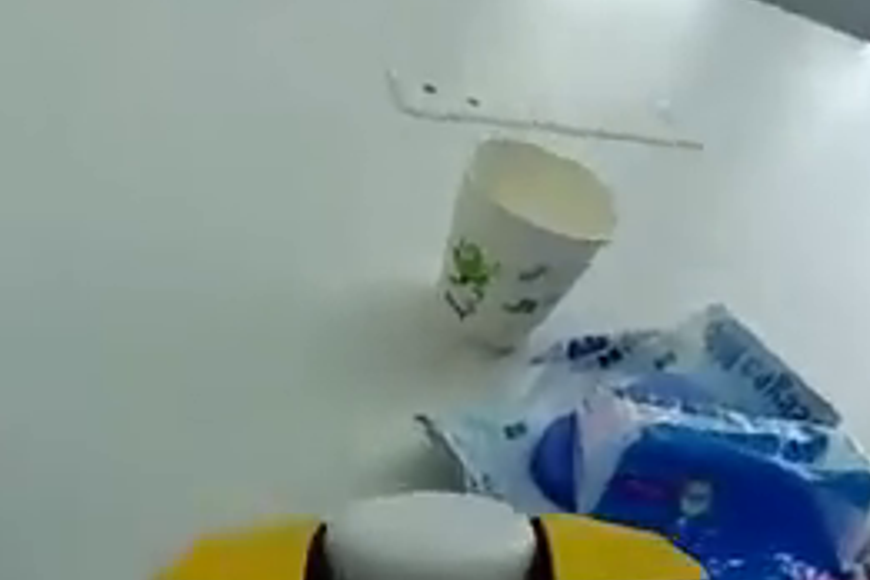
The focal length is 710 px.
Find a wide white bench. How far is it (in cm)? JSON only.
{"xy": [8, 255], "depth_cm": 29.2}
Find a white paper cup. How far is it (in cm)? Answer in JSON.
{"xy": [521, 241], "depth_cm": 28.7}
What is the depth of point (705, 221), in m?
0.494
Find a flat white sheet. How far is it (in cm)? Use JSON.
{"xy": [541, 118], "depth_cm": 54.5}
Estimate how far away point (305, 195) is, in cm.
39.1
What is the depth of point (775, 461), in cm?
25.4
